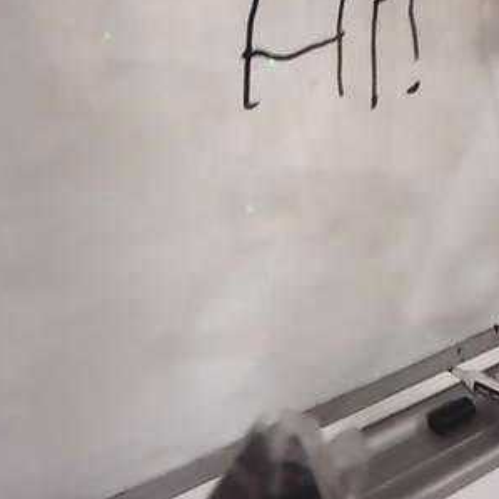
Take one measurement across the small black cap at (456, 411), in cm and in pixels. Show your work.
True size ≈ 3.6 cm
Edge pixels: (429, 428), (472, 402)
Apparent size = √((472 - 429)² + (428 - 402)²) = 50 px
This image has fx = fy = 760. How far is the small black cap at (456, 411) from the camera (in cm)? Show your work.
Depth = focal length · true size / apparent size = 760 · 3.6 / 50 = 54.7 cm
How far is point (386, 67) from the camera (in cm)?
43.1
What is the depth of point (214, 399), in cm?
44.0
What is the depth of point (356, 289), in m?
0.475
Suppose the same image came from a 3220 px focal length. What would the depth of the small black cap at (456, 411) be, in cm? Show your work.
Depth = focal length · true size / apparent size = 3220 · 3.6 / 50 = 231.8 cm
